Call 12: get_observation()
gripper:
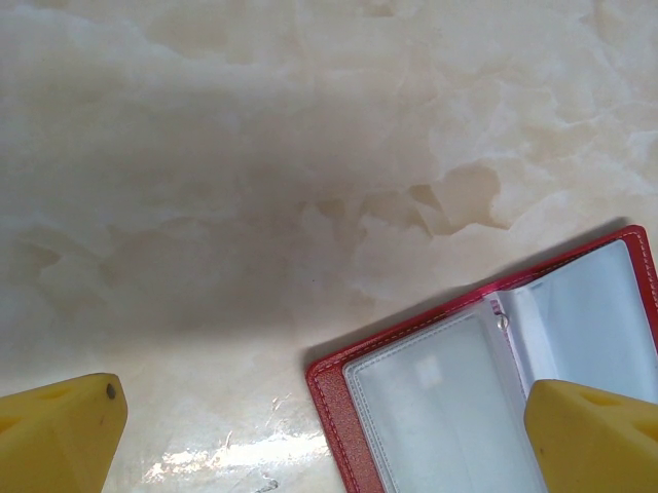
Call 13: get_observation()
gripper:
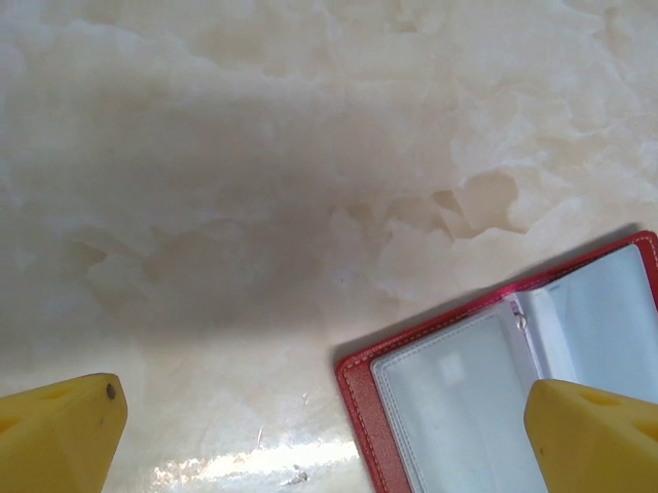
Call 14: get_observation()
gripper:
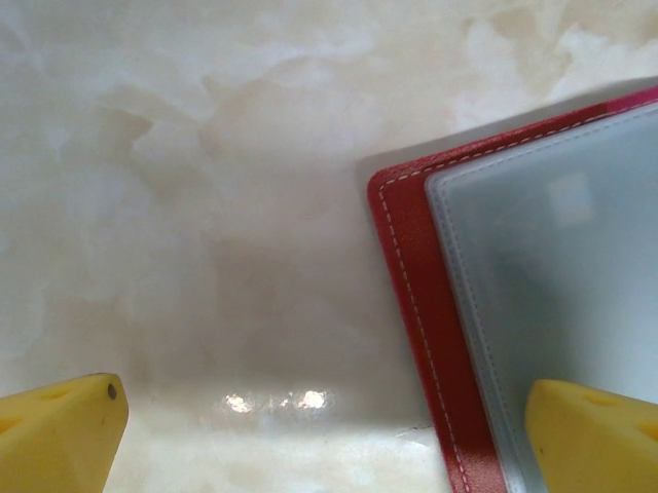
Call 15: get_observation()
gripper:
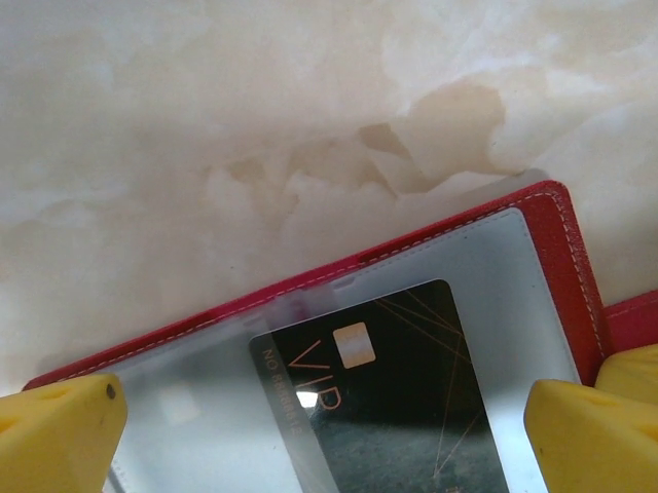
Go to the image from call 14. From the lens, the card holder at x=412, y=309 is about 4.0 inches away.
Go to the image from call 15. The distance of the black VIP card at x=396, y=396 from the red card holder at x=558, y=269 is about 2.2 inches.
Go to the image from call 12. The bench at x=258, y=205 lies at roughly 5.5 inches from the camera.
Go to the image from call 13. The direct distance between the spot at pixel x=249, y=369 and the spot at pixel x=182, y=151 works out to 3.1 inches.
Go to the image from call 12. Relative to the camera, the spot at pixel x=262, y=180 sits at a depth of 5.5 inches.
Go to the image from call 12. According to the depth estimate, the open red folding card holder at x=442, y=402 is 6.0 inches from the camera.
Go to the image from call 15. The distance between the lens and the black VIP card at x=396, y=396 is 4.3 inches.
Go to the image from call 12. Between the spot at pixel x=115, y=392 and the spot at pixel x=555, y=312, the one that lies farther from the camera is the spot at pixel x=555, y=312.
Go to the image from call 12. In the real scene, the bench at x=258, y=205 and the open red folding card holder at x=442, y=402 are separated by 4.0 inches, point to point.
